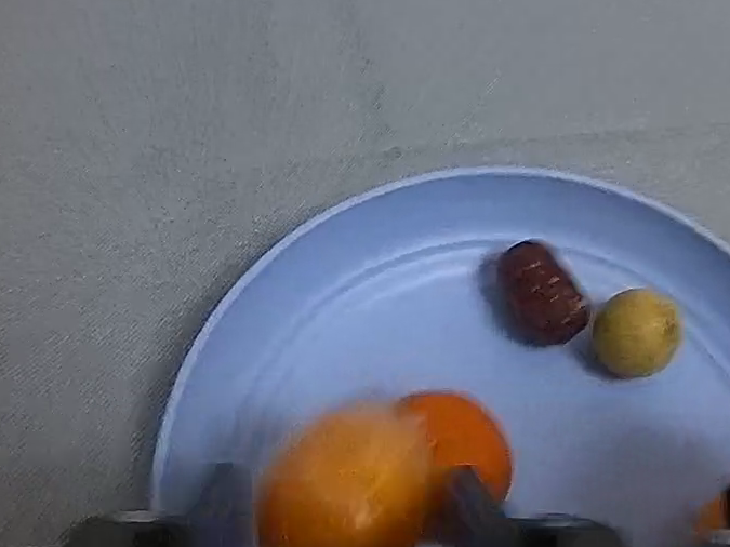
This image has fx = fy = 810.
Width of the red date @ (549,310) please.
0.8 inches

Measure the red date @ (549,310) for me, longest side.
1.2 inches

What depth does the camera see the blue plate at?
9.0 inches

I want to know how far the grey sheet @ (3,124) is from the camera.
9.6 inches

